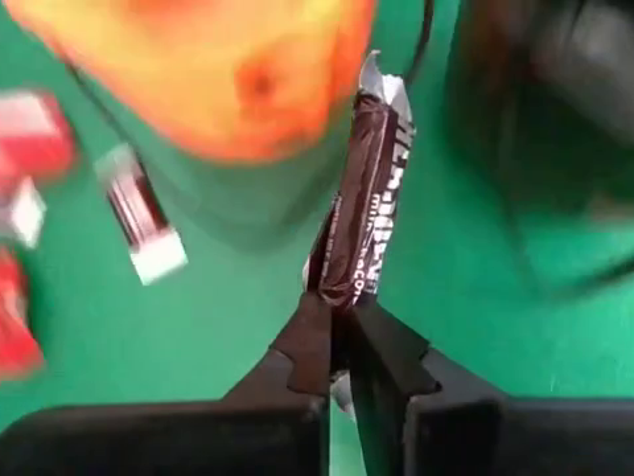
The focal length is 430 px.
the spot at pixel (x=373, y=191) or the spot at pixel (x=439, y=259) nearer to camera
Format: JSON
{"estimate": "spot at pixel (x=373, y=191)"}

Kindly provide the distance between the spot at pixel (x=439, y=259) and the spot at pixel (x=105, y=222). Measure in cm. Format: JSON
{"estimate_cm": 21}

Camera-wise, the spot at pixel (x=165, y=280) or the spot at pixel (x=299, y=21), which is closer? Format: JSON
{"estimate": "spot at pixel (x=299, y=21)"}

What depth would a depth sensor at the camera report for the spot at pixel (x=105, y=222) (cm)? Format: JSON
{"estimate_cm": 27}

